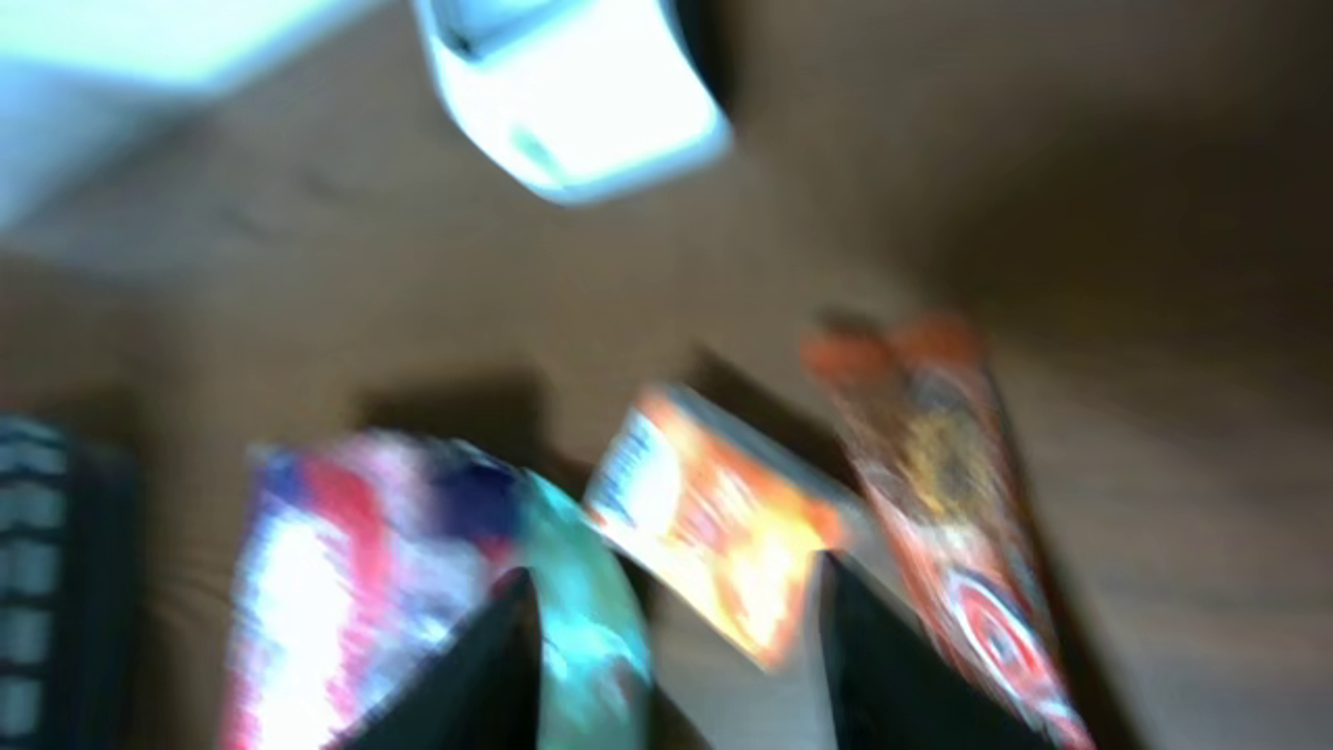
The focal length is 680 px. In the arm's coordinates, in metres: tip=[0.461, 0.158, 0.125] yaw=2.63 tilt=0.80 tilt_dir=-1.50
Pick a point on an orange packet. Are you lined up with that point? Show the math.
Orange packet: pixel (711, 507)
Going straight down, the gripper lands at: (874, 566)
Error right in the image ≈ -0.040 m
Error up in the image ≈ 0.018 m
Image right, in the arm's axes = (cos(yaw), sin(yaw)) = (cos(2.63), sin(2.63)) = (-0.872, 0.490)
Image up, in the arm's axes = (-sin(yaw), cos(yaw)) = (-0.490, -0.872)
Move = error right · image right + error up · image up = -0.040 · (-0.872, 0.490) + 0.018 · (-0.490, -0.872) = (0.026, -0.035) m
New position = tip + move = (0.461, 0.158) + (0.026, -0.035) = (0.487, 0.123) m
Length of the move = √(0.026² + (-0.035)²) = 0.044 m
Lined up (within 0.02 m)? 0.044 ≥ 0.02, so no
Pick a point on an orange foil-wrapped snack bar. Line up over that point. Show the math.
Orange foil-wrapped snack bar: pixel (904, 378)
Going straight down, the gripper lands at: (874, 566)
Error right in the image ≈ 0.013 m
Error up in the image ≈ 0.058 m
Image right, in the arm's axes = (cos(yaw), sin(yaw)) = (cos(2.63), sin(2.63)) = (-0.872, 0.490)
Image up, in the arm's axes = (-sin(yaw), cos(yaw)) = (-0.490, -0.872)
Move = error right · image right + error up · image up = 0.013 · (-0.872, 0.490) + 0.058 · (-0.490, -0.872) = (-0.040, -0.044) m
New position = tip + move = (0.461, 0.158) + (-0.040, -0.044) = (0.421, 0.114) m
Length of the move = √((-0.040)² + (-0.044)²) = 0.059 m
Lined up already (within 0.02 m)? 0.059 ≥ 0.02, so no
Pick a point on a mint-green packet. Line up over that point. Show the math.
Mint-green packet: pixel (594, 642)
Going straight down, the gripper lands at: (874, 566)
Error right in the image ≈ -0.079 m
Error up in the image ≈ -0.023 m
Image right, in the arm's axes = (cos(yaw), sin(yaw)) = (cos(2.63), sin(2.63)) = (-0.872, 0.490)
Image up, in the arm's axes = (-sin(yaw), cos(yaw)) = (-0.490, -0.872)
Move = error right · image right + error up · image up = -0.079 · (-0.872, 0.490) + (-0.023) · (-0.490, -0.872) = (0.080, -0.019) m
New position = tip + move = (0.461, 0.158) + (0.080, -0.019) = (0.541, 0.139) m
Length of the move = √(0.080² + (-0.019)²) = 0.082 m
Lined up already (within 0.02 m)? 0.082 ≥ 0.02, so no
